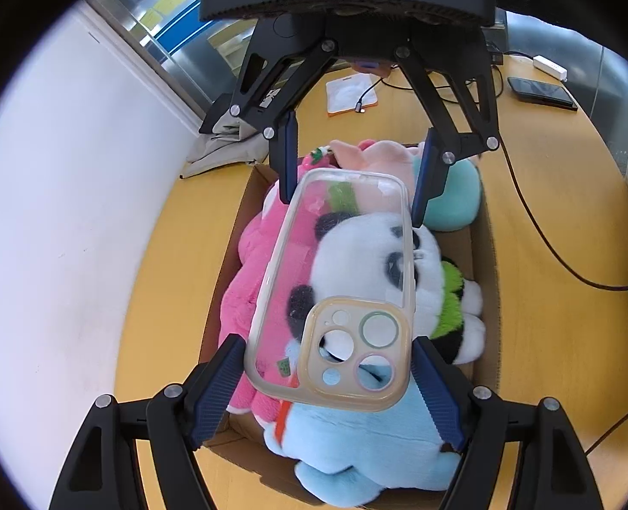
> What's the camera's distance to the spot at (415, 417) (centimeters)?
Roughly 19.6 cm
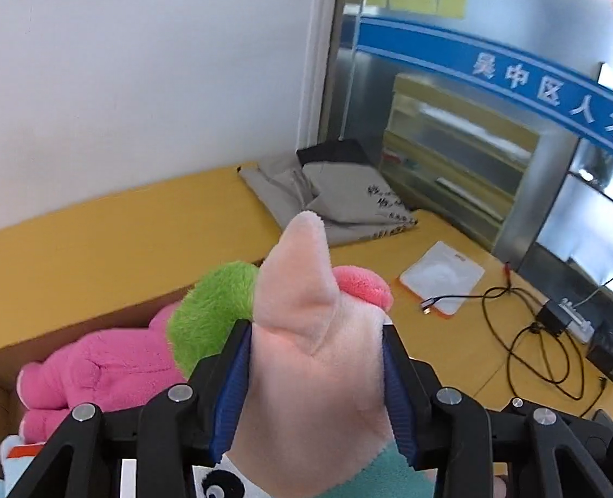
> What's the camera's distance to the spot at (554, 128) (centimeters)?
Roughly 46.1 cm
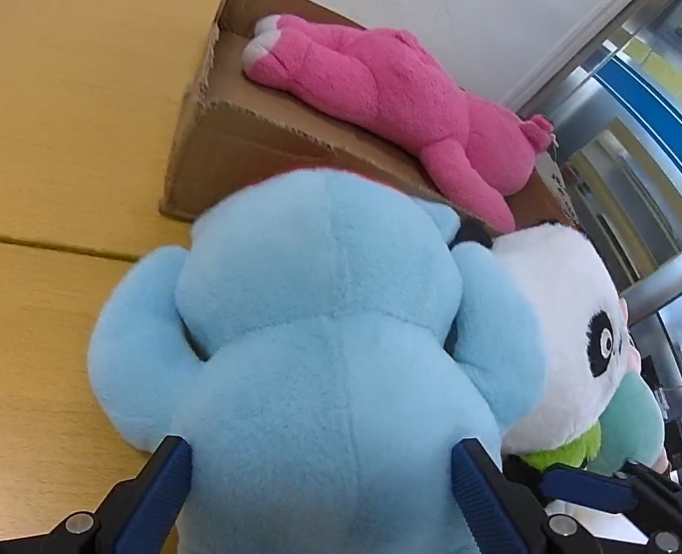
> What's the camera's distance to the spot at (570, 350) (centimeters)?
Roughly 16.4 cm
